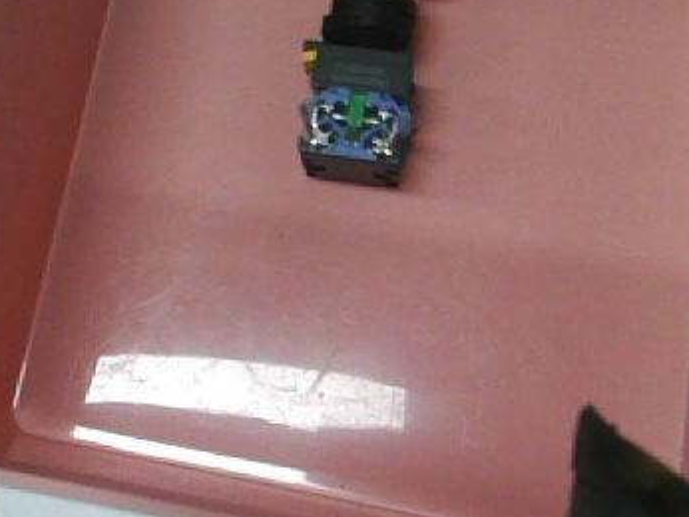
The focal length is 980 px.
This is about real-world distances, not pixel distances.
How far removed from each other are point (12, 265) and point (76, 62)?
78mm

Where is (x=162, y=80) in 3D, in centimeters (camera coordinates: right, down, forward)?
(-6.7, -6.5, 35.4)

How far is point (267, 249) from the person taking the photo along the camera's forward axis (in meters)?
0.338

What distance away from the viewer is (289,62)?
0.356 meters

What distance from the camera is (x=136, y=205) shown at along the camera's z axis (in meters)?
0.342

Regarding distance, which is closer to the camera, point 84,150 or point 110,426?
point 110,426

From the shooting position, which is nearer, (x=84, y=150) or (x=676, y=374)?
(x=676, y=374)

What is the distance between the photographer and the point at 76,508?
32.1cm

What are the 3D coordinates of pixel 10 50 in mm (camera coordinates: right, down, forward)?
(-101, -63, 291)

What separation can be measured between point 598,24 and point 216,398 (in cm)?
18.7

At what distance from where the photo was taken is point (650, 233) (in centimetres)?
33.7

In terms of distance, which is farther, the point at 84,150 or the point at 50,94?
the point at 84,150

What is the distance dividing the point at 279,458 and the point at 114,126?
0.133 m

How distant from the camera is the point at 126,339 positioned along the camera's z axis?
0.331 metres

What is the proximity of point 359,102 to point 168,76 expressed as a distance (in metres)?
0.079

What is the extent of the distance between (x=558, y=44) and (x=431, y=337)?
0.114 m

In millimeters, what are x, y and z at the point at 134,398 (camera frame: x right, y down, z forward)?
(-71, 47, 326)

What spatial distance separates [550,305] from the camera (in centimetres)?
33.2

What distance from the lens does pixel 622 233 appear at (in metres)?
0.338

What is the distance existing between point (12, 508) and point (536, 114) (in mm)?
224

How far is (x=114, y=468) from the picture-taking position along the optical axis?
30.6cm
